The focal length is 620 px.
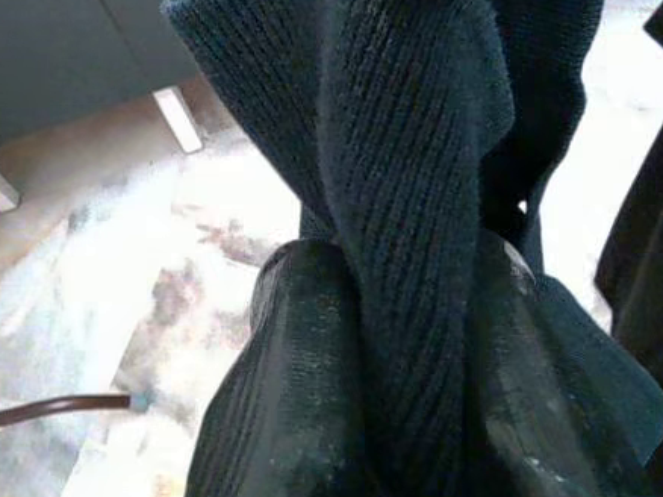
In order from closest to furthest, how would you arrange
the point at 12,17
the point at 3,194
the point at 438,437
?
the point at 438,437 < the point at 12,17 < the point at 3,194

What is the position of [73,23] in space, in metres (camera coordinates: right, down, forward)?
(-0.370, -0.323, 0.872)

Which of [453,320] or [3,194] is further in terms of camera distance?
[3,194]

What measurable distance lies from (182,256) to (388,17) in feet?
3.407

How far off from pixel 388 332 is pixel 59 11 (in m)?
0.947

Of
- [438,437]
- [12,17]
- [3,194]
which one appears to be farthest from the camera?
[3,194]

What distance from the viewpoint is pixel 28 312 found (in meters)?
1.069

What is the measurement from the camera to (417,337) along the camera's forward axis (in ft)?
0.200

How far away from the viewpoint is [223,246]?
1059 millimetres

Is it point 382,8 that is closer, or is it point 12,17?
point 382,8

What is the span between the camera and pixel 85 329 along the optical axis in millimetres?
1020

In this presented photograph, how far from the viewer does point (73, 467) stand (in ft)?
2.920

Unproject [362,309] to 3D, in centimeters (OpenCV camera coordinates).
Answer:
(0.3, 0.6, 6.5)

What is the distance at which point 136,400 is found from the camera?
0.926 meters

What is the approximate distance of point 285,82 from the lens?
2.96 inches

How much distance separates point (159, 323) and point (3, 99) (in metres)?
0.422

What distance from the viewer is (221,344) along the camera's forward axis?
0.950 metres

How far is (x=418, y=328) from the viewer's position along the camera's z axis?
2.41 inches

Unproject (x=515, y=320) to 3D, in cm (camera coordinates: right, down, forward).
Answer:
(1.9, 0.7, 6.2)

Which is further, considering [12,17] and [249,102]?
[12,17]

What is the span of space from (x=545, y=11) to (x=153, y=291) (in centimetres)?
100.6
